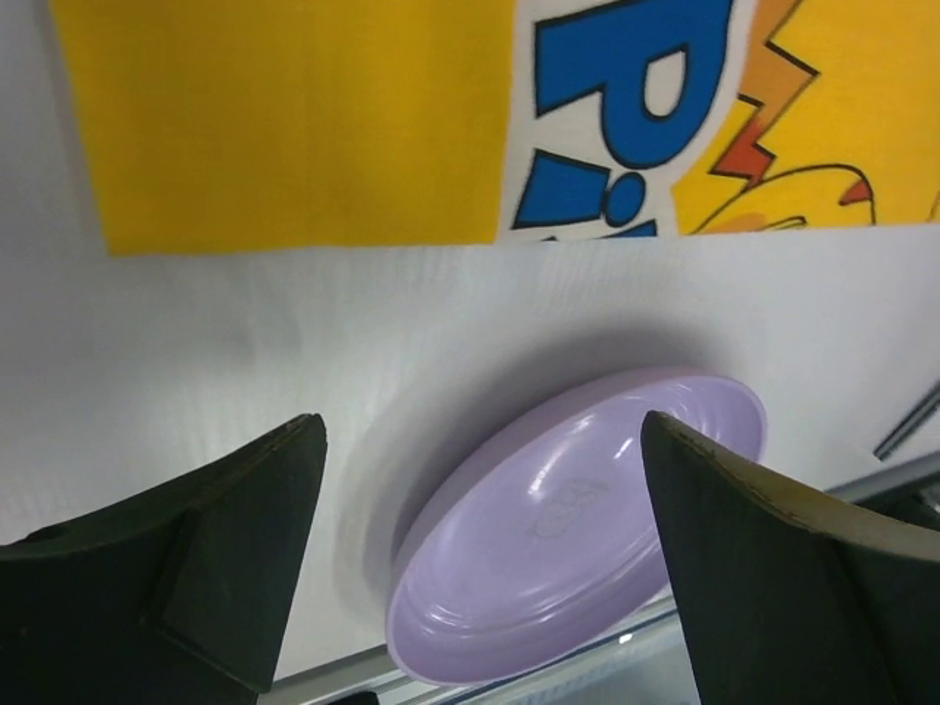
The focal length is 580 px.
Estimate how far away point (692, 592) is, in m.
0.114
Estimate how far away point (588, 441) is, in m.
0.255
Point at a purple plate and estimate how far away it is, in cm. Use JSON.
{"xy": [530, 554], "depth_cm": 28.9}
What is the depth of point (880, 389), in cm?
37.6
